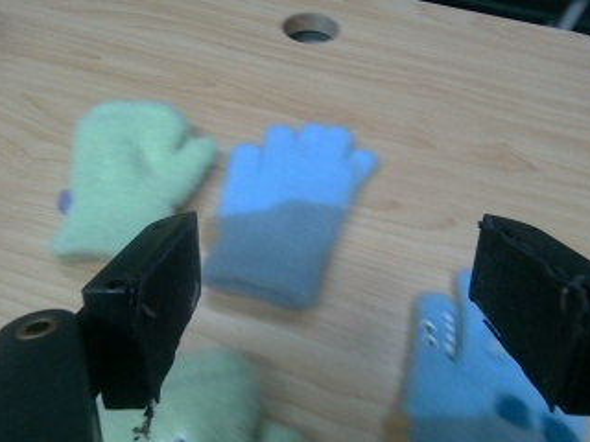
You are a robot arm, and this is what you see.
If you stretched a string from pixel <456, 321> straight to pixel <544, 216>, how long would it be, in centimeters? Around 9.9 centimeters.
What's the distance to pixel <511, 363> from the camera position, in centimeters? Around 17.6 centimeters.
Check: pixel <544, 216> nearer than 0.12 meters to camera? No.
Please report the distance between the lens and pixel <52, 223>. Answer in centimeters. Around 22.5 centimeters.
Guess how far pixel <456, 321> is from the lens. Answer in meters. Around 0.190 meters.
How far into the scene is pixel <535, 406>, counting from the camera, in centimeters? Around 16.4 centimeters.
